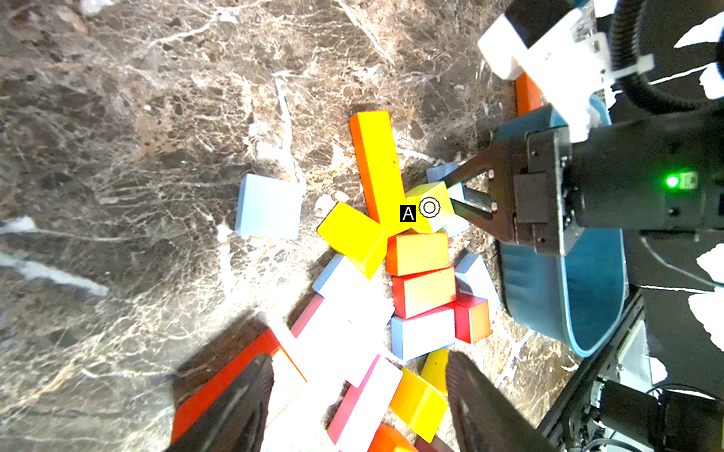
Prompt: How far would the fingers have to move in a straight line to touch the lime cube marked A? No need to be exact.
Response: about 13 cm

